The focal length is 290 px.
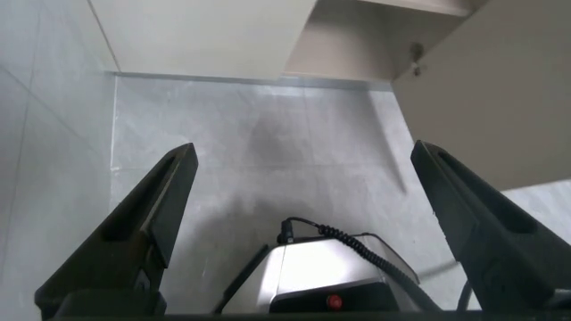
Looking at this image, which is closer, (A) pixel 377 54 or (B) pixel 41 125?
(B) pixel 41 125

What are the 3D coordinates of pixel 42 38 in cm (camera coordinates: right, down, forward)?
(-35.6, -18.4, 41.6)

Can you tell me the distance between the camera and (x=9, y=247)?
13.67 inches

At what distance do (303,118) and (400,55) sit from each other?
13.56 inches

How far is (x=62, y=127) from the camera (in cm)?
48.3

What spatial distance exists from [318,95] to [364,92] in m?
0.178

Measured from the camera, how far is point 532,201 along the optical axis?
1100 mm

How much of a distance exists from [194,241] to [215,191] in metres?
0.136

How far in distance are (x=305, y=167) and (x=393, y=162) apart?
31.3cm

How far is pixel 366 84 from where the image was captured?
0.918m

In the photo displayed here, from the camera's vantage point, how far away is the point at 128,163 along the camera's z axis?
0.727m

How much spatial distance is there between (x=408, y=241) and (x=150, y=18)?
89.1 cm

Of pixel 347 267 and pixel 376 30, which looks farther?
pixel 376 30

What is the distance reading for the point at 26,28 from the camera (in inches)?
14.88

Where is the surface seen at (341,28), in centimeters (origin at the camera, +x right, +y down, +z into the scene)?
(17.0, -42.4, 89.4)

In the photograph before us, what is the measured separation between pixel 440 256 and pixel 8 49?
3.594ft

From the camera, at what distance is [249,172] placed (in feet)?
2.673

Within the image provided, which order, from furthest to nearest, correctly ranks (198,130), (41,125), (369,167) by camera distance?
(369,167), (198,130), (41,125)

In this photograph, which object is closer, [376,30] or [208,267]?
[208,267]

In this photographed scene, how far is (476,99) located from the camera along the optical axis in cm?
66.7

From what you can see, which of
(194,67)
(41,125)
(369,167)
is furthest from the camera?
(369,167)

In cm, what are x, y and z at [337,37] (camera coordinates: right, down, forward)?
(15.6, -38.9, 88.0)

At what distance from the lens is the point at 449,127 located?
750 millimetres
